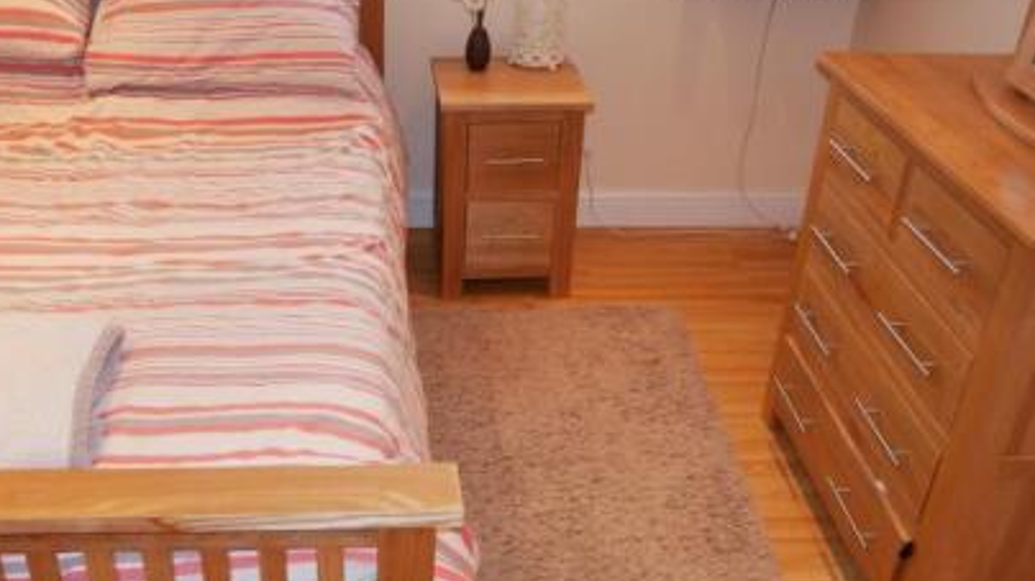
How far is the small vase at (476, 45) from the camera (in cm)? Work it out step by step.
Edges: (478, 12), (478, 72)
Physical size ≈ 17.6 cm
Size in pixels = 72 − 12 = 60 px
Focal length ≈ 1030 px
Depth = focal length × physical size / size in pixels = 1030 × 17.6 / 60 = 302.1 cm
